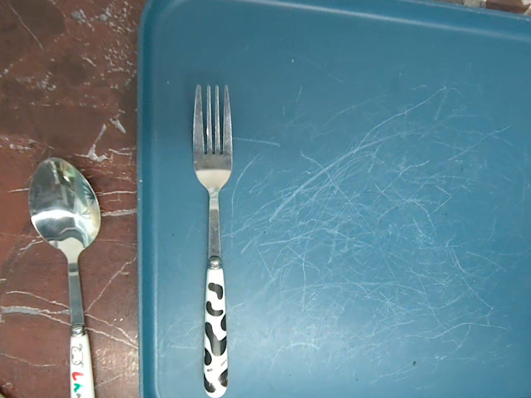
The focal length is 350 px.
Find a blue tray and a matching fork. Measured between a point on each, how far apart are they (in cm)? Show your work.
Blue tray: pixel (438, 198), depth: about 24.0 cm
Matching fork: pixel (211, 133), depth: about 20.5 cm
Offset in the image plane: about 15.7 cm
Depth offset = 24.0 - 20.5 = 3.5 cm
Total distance = sqrt(offset in the image plane^2 + depth offset^2) = sqrt(15.7^2 + 3.5^2) = 16.1 cm
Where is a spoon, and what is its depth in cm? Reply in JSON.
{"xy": [63, 202], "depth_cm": 18.9}
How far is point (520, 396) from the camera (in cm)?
28.6
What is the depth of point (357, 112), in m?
0.221
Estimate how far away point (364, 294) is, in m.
0.242
